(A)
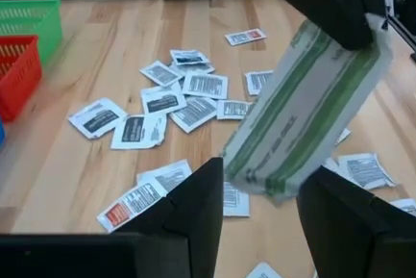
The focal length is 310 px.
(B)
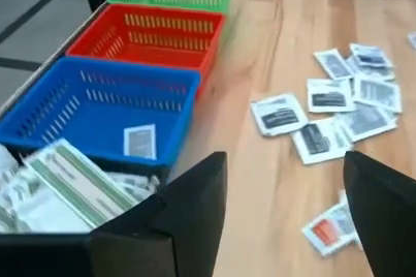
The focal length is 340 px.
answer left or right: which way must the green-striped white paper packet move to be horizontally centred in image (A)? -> left
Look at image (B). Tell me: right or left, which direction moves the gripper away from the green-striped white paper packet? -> right
